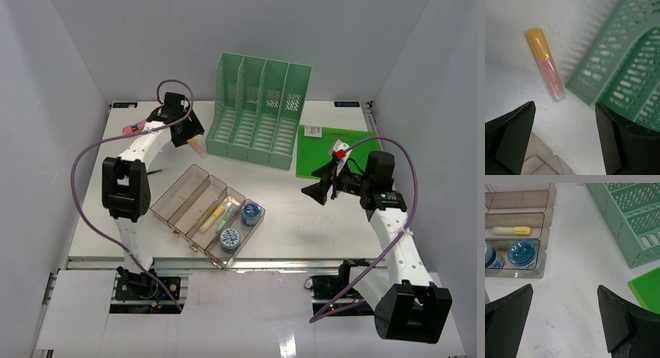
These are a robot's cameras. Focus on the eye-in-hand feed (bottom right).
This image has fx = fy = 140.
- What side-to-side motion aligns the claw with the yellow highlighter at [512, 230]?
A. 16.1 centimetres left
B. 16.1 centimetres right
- A
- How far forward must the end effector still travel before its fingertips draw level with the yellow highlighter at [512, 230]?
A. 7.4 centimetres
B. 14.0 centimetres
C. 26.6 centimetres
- C
